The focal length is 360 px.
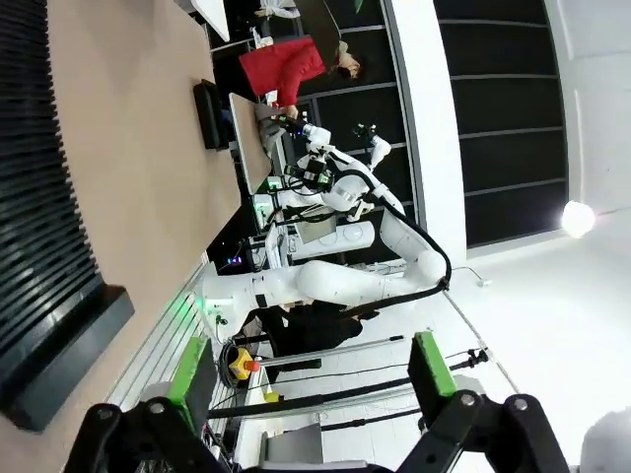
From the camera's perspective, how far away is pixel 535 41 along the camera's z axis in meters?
4.122

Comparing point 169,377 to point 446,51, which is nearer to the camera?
point 169,377

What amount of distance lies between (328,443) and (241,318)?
2646mm

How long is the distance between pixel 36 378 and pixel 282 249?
8.082 ft

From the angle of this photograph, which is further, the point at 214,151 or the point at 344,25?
the point at 344,25

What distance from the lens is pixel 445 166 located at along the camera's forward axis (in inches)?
183.78

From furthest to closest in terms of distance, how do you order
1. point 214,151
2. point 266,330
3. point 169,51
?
point 266,330, point 214,151, point 169,51

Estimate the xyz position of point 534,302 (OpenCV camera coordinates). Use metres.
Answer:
(2.774, 0.760, 3.887)

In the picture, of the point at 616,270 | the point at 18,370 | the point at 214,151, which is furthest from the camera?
the point at 616,270

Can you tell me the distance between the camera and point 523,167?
4824 mm

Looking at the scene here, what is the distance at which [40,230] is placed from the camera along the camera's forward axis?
227mm

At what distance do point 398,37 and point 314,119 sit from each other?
159.5cm

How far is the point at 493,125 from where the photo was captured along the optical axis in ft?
15.085

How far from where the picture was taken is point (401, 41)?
405.0 cm

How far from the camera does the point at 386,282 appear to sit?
0.982 m

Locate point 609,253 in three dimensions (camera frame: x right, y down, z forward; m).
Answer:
(4.580, 0.185, 4.208)

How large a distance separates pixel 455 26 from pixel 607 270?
4095 mm

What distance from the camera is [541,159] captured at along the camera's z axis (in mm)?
4782

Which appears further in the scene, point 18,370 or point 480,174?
point 480,174

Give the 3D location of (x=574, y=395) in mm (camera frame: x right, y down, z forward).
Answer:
(2416, 1435, 2484)

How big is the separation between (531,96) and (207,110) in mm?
5439

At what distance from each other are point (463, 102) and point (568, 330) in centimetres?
329.7

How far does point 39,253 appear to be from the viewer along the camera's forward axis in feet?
0.727
